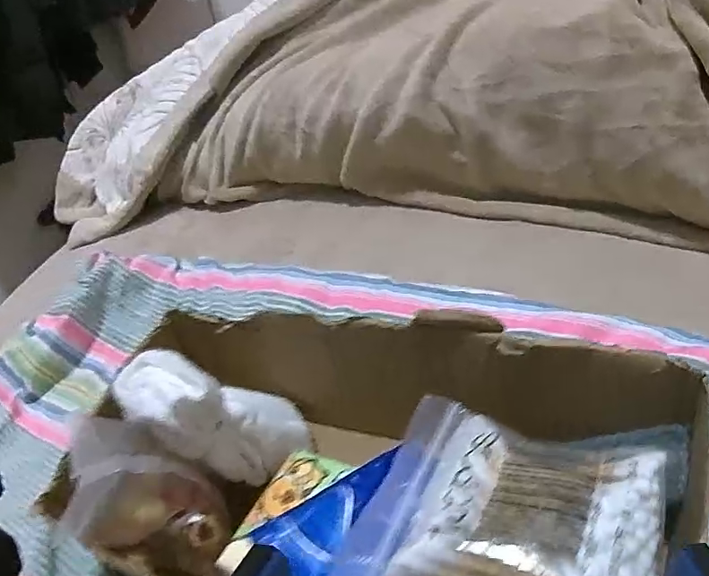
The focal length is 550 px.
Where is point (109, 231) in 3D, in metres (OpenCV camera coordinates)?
(-0.325, -0.086, 0.680)

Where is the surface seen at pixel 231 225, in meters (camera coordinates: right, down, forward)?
(-0.131, -0.069, 0.577)

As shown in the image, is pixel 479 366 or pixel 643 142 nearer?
pixel 479 366

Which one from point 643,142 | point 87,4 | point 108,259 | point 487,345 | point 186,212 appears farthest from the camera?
point 87,4

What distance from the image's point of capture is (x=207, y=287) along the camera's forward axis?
410 mm

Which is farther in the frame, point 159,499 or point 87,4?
point 87,4

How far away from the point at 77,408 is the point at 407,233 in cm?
30.1

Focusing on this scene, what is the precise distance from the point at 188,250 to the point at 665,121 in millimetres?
457

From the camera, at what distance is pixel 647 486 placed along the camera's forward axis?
0.123 metres

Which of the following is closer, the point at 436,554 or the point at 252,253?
the point at 436,554

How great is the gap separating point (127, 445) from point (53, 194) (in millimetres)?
1806

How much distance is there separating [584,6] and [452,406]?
0.370 metres

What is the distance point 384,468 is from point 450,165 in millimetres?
316

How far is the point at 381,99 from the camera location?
1.502 feet

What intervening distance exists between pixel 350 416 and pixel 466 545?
13.3 centimetres

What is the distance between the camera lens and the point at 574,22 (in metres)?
0.371

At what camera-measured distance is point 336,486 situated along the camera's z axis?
0.192 meters

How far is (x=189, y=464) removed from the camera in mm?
218

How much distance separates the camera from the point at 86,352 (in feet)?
1.415

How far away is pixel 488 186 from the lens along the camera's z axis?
17.41 inches

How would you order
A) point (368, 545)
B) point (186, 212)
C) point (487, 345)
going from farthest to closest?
point (186, 212) → point (487, 345) → point (368, 545)

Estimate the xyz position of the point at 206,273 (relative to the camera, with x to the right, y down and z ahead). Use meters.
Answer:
(-0.116, -0.014, 0.424)

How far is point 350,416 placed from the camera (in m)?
0.256
